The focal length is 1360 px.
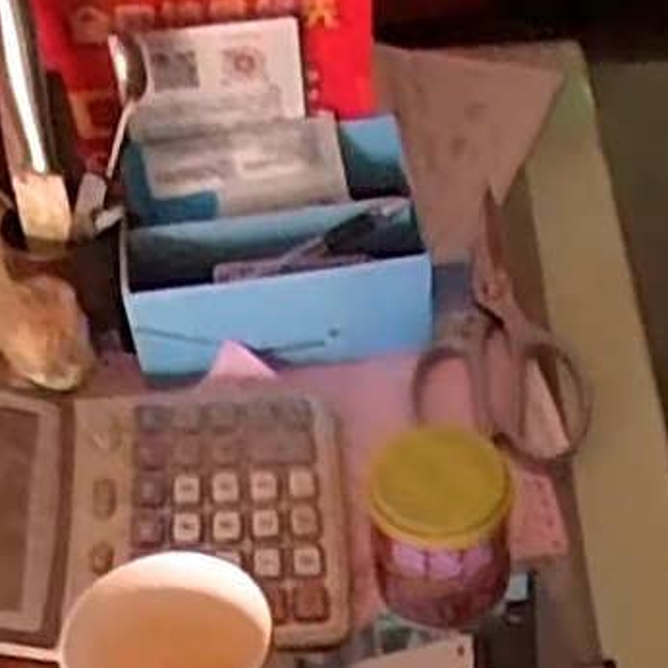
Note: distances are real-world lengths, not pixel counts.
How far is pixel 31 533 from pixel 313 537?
5.18 inches

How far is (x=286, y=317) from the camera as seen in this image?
0.718m

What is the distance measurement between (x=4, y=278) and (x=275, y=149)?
0.528ft

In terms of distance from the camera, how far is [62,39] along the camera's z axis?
717 millimetres

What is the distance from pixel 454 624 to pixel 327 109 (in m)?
0.313

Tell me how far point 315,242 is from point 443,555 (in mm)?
222

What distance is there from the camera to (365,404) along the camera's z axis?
28.29 inches

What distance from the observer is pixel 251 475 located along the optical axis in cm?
65.8

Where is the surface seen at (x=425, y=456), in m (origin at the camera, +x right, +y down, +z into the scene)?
(0.039, 0.053, 0.583)

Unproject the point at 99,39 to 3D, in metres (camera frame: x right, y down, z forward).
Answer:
(-0.121, -0.151, 0.730)

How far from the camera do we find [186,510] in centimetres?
65.1

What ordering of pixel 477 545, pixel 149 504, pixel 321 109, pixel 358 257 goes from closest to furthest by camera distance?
1. pixel 477 545
2. pixel 149 504
3. pixel 358 257
4. pixel 321 109

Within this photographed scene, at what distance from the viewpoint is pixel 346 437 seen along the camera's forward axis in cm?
70.7

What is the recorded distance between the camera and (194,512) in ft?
2.137

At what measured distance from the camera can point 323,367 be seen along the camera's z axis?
72.6 centimetres

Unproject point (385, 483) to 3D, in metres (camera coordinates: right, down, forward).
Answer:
(0.022, 0.064, 0.576)

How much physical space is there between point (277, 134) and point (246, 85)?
0.031 meters

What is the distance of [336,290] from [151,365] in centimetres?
10.5

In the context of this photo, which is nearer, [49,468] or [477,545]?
[477,545]

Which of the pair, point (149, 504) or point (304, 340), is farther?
point (304, 340)

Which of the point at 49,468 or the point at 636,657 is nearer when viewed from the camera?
the point at 49,468

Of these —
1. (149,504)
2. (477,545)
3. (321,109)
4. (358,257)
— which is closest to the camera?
(477,545)

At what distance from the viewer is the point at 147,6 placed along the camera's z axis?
70.9cm
